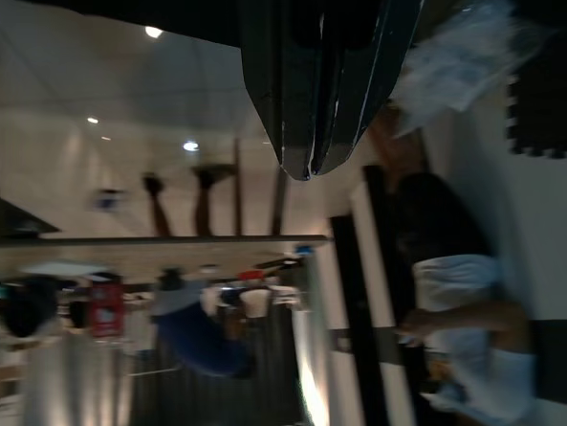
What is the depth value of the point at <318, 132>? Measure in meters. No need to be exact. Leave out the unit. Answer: 0.09
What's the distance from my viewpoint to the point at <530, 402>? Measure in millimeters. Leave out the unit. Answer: 969
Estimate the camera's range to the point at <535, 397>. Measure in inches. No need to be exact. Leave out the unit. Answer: 38
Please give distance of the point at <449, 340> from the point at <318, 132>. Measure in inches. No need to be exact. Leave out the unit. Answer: 46
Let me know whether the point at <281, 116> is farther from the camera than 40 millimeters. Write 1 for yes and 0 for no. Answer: 1
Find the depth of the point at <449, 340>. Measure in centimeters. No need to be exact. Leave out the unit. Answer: 109
